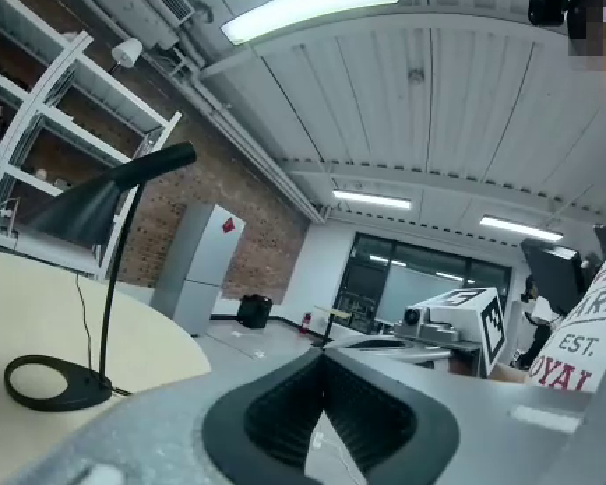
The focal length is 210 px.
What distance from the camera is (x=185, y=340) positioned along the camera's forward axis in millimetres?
658

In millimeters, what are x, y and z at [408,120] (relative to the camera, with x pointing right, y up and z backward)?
(968, 1149, -1686)

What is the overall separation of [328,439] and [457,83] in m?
2.746

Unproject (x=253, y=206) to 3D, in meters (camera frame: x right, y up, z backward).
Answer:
(-0.770, 0.564, -3.228)

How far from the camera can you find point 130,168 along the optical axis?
0.270 metres

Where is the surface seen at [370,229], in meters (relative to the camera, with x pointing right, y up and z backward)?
(1.423, 0.270, -4.300)

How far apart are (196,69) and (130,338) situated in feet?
7.390

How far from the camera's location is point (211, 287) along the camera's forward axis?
218.7 centimetres

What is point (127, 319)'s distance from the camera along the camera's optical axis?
0.597 metres

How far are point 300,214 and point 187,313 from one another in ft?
9.681

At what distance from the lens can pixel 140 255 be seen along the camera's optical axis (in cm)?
195.1

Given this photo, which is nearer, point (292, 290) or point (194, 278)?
point (194, 278)

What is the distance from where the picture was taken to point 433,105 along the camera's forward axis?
4.610 ft

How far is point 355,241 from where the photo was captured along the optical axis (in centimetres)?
443.7

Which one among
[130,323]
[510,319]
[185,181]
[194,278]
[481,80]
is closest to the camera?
[130,323]

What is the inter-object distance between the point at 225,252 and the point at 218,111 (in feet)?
4.973

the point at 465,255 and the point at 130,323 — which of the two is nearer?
the point at 130,323

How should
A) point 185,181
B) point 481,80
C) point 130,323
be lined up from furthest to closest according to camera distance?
1. point 185,181
2. point 481,80
3. point 130,323

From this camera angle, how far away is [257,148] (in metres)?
2.485

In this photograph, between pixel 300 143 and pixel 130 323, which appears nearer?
pixel 130 323

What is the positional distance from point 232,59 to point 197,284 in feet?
7.004

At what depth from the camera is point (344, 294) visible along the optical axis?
420.4 cm

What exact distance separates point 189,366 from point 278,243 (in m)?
3.475
